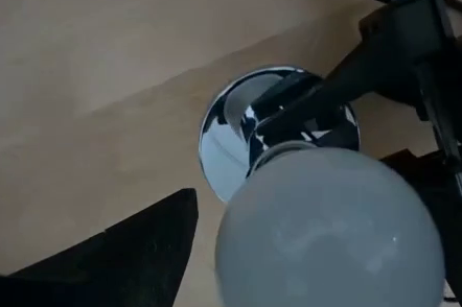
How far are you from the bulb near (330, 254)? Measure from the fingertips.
31mm
